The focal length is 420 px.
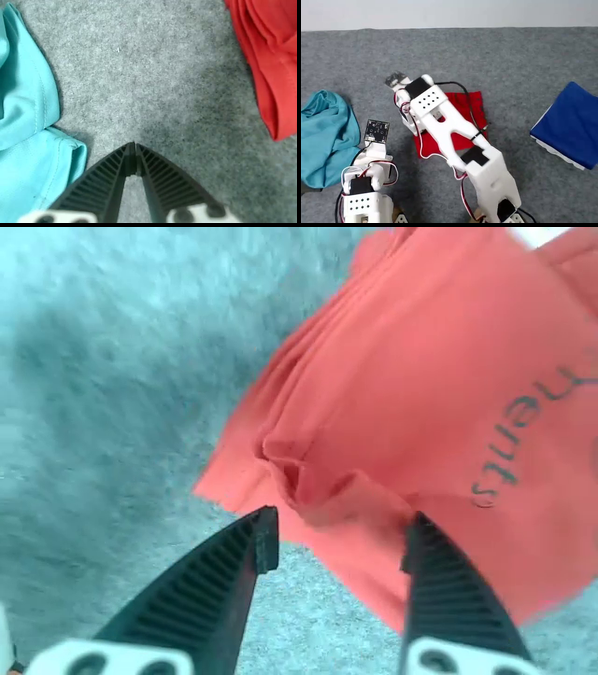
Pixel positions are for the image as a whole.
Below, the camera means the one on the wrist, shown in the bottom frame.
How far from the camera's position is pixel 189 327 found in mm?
152

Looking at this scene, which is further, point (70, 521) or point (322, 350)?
point (70, 521)

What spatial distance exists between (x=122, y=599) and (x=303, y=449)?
135mm

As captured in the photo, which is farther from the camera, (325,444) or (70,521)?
(70,521)

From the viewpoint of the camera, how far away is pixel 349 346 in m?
0.15

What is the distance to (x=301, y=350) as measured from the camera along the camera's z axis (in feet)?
0.50

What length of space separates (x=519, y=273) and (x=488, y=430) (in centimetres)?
5.6

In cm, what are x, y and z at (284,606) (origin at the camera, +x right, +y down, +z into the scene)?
(-1.2, 8.0, 21.7)

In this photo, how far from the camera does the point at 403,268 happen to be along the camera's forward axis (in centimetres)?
14.0

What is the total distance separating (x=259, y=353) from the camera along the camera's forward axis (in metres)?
0.16

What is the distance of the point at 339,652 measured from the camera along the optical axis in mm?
232

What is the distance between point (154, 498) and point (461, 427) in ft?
0.44

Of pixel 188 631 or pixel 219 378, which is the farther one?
pixel 219 378

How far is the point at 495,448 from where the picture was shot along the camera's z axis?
0.17 meters

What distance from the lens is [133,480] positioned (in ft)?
0.60

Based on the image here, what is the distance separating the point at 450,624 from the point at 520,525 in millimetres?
115

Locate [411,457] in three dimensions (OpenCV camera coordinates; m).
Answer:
(0.040, 0.002, 0.161)
